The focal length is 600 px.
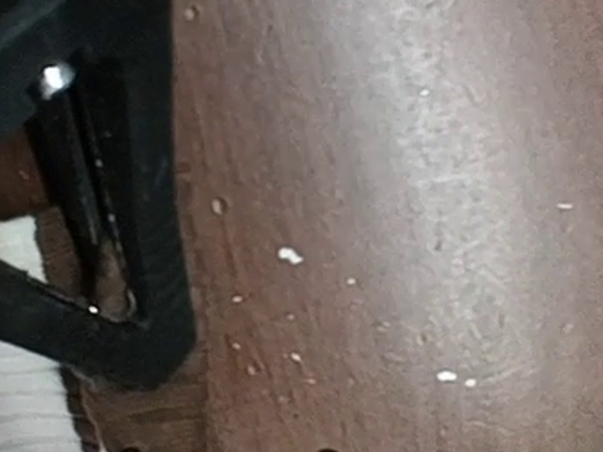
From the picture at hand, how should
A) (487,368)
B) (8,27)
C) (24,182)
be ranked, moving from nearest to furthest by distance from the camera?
(8,27) < (24,182) < (487,368)

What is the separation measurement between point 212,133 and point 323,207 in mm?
30

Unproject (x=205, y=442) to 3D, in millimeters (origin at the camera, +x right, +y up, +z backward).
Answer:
(-21, -51, -134)

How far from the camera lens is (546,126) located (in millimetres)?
142

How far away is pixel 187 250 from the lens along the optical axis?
131mm

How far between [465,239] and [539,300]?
28 millimetres

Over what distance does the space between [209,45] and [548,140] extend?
86mm

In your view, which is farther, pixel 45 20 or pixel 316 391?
pixel 316 391

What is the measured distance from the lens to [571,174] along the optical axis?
0.145 m

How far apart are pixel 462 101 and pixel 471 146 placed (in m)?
0.011

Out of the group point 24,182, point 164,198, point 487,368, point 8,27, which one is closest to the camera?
point 8,27

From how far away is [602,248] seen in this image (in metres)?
0.149

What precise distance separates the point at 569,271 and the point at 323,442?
7.5 cm

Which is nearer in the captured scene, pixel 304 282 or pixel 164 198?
pixel 164 198

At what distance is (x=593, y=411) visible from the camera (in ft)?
0.507

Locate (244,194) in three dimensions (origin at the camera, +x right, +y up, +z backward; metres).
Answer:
(-0.012, 0.007, -0.132)

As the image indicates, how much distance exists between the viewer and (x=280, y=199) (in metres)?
0.133

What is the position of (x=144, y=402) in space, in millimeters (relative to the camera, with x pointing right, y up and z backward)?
(-31, -36, -117)

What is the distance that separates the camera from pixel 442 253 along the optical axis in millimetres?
141

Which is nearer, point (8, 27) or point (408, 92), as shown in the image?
point (8, 27)

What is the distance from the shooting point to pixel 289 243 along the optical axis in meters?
0.135

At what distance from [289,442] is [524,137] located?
3.65 inches

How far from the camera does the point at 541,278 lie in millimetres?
146
